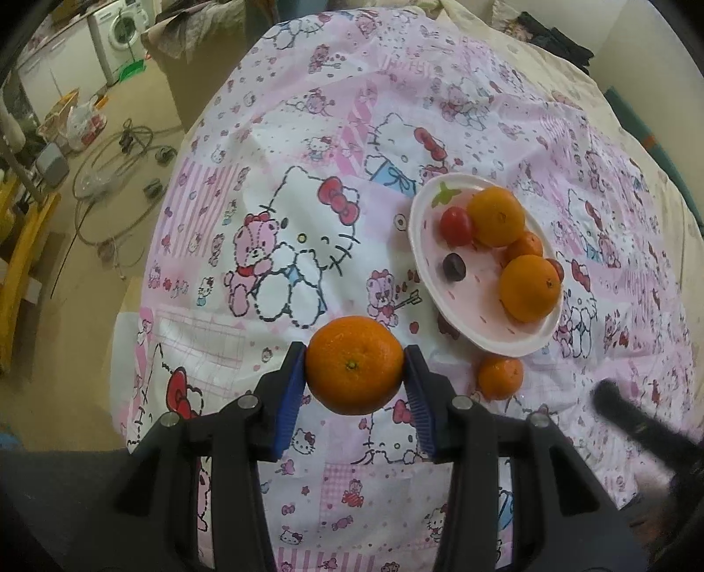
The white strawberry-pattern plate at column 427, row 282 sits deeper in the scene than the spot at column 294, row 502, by 6.8 cm.
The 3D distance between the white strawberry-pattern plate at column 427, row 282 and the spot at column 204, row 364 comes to 17.8 cm.
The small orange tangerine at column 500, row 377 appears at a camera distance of 18.8 cm.
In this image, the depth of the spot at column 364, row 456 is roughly 16.5 cm.
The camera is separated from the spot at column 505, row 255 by 26.1 cm.
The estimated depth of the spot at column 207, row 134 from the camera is 22.5 cm.
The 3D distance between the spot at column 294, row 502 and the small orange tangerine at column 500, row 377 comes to 18.2 cm.
